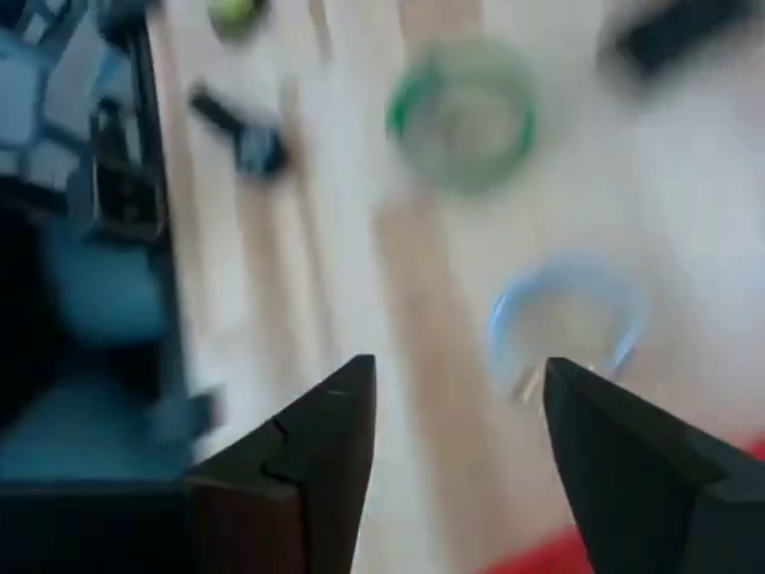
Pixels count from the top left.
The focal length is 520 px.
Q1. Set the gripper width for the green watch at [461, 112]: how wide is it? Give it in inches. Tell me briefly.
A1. Something like 3.1 inches.

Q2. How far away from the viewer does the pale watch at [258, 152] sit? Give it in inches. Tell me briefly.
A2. It's 11.8 inches away.

